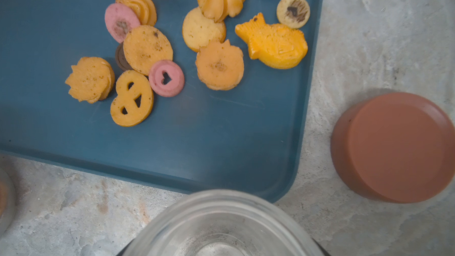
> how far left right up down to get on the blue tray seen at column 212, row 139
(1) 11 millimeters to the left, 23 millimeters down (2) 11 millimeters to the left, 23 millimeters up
(2) 11 millimeters to the left, 23 millimeters up
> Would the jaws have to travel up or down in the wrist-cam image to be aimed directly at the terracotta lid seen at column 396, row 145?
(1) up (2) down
(1) up
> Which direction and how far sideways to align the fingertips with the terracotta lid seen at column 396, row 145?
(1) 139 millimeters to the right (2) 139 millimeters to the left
(1) 139 millimeters to the right
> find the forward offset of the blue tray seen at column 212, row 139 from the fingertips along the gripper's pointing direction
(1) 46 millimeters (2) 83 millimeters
(2) 83 millimeters
